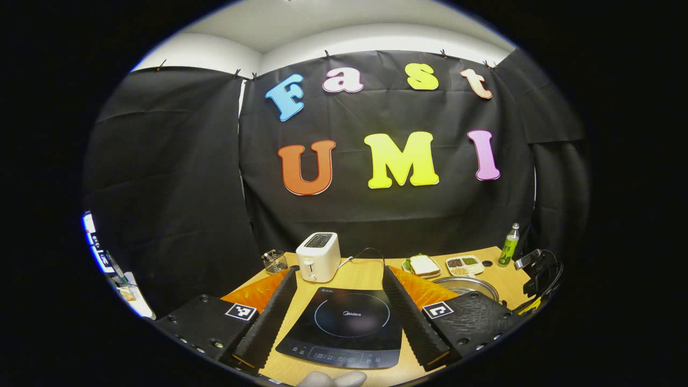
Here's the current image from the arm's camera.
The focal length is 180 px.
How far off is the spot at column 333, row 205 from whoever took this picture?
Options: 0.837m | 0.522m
0.837m
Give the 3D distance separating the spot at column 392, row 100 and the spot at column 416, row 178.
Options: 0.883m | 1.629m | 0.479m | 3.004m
0.479m
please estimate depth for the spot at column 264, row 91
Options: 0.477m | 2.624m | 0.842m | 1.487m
0.842m
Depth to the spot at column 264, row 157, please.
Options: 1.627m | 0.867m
0.867m
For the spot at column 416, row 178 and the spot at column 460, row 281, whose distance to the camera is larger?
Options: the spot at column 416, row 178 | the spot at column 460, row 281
the spot at column 416, row 178
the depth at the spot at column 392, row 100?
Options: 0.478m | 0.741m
0.741m
